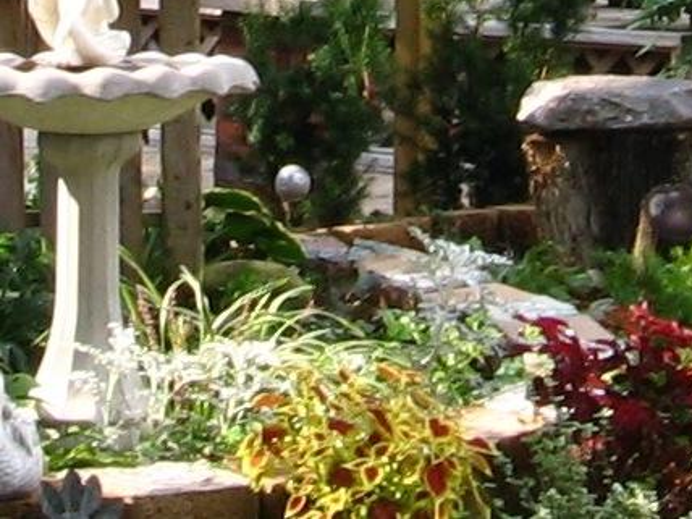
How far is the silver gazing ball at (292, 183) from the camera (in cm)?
1473.0
